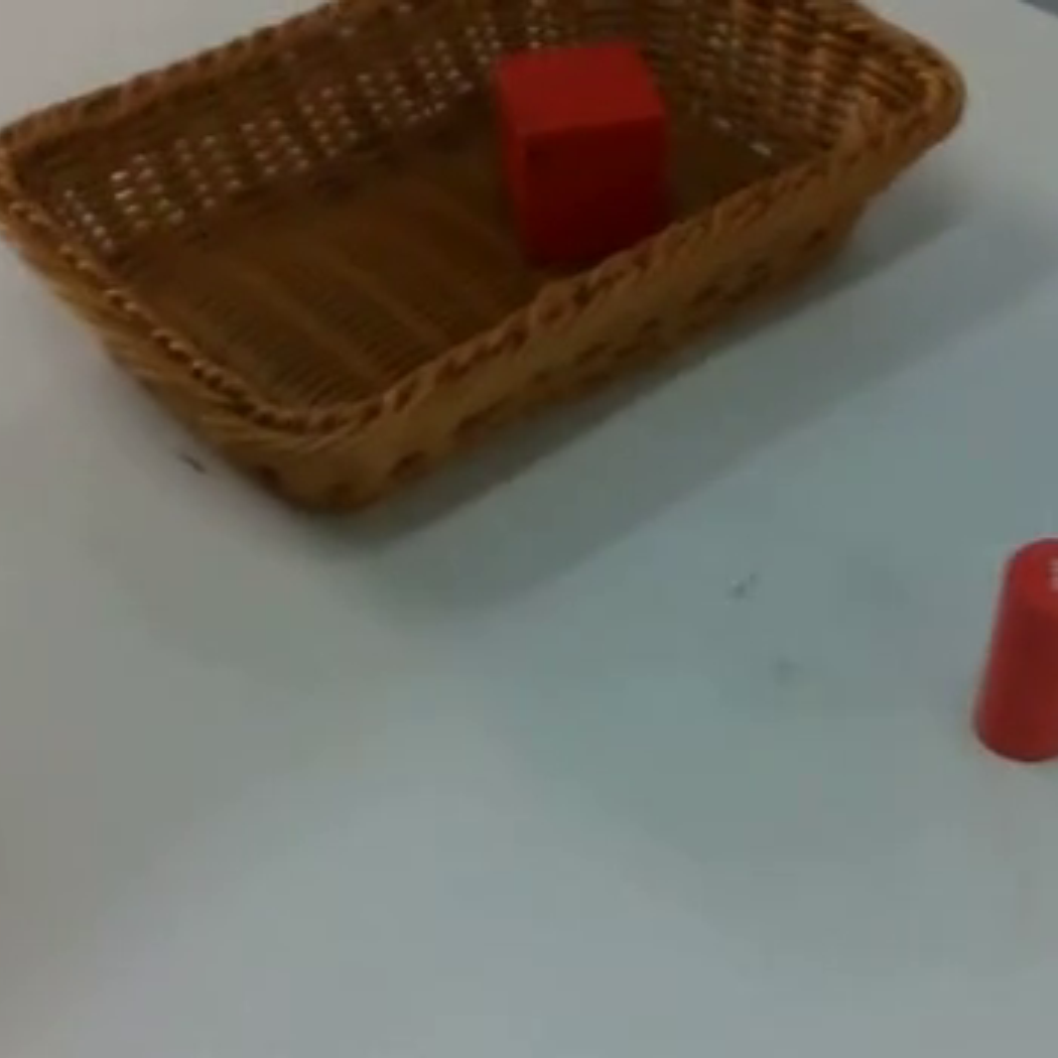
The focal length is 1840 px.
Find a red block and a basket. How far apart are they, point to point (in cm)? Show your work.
Red block: at (584, 122), depth ≈ 59.1 cm
Basket: at (270, 213), depth ≈ 64.4 cm
Difference in the image plane ≈ 11.1 cm
Depth difference = 64.4 - 59.1 = 5.3 cm
Total distance = √(difference in the image plane² + depth difference²) = √(11.1² + 5.3²) = 12.3 cm
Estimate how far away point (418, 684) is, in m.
0.52
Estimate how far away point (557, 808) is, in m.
0.49
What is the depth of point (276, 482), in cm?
56.4
